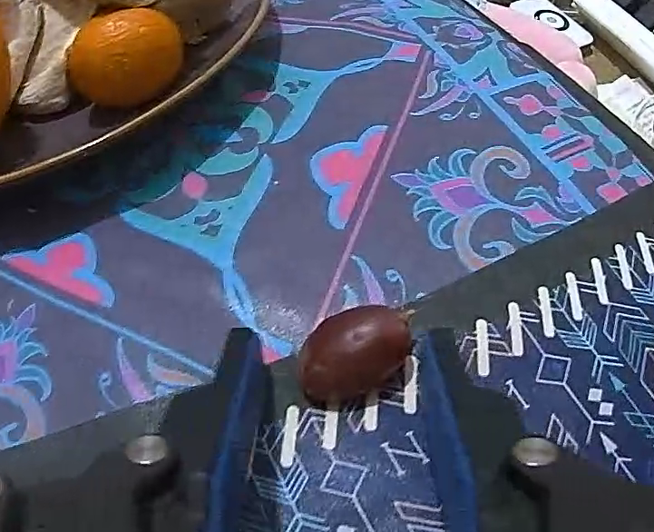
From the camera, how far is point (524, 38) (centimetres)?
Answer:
46.5 centimetres
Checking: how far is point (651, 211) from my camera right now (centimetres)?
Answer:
15.4 centimetres
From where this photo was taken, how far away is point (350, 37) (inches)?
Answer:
8.1 inches
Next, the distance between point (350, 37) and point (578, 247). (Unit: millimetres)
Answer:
120 millimetres
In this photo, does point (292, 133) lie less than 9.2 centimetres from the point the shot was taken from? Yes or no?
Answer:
No
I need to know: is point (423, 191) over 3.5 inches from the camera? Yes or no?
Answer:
Yes
